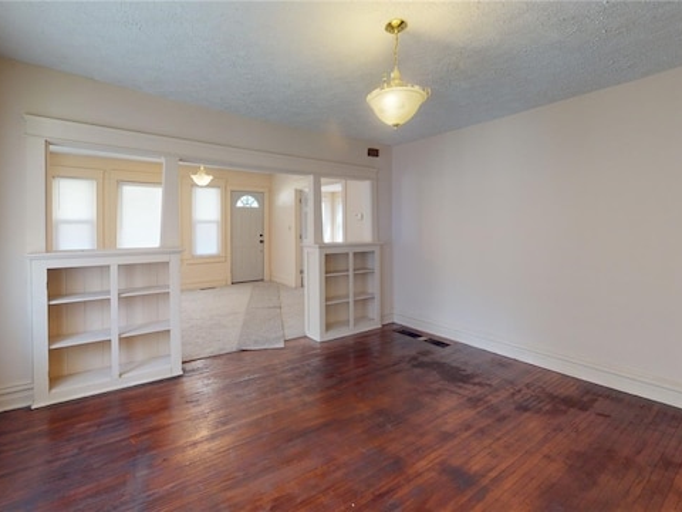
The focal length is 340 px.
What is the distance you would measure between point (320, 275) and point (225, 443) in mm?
2368

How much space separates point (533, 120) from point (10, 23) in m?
4.32

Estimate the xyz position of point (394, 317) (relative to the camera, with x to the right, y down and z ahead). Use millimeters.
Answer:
(756, 917, 5201)

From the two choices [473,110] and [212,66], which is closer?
[212,66]

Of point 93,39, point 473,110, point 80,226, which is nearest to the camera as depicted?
point 93,39

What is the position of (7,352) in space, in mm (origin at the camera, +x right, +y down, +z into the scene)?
(-2549, 732, 2406)

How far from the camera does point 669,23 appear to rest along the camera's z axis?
226 cm

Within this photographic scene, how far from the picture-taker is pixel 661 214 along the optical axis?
299 cm

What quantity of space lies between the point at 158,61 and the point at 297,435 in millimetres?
2858

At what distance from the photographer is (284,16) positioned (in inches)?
78.8

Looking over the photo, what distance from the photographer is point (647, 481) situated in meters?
2.05

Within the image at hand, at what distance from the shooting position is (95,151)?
275 cm

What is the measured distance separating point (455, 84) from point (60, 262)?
3524 mm

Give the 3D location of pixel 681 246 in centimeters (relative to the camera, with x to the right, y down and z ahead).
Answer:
(260, -7, 291)

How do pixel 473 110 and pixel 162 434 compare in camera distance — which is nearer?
pixel 162 434

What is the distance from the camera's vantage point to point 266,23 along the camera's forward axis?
2.06 metres

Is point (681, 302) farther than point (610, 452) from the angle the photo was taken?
Yes

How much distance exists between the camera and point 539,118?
11.9ft

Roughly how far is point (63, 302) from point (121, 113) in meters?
1.67

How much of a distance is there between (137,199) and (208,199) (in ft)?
5.53

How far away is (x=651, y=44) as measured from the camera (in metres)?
2.51

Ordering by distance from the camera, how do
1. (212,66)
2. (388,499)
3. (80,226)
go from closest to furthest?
1. (388,499)
2. (212,66)
3. (80,226)

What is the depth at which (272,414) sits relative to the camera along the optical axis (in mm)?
2538
